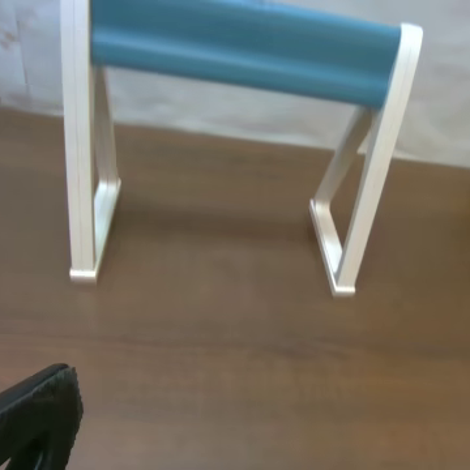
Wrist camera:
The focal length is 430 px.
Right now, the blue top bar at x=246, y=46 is 13.0in from the gripper tips.
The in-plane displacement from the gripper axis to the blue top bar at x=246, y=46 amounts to 1.4in left and 1.8in up.
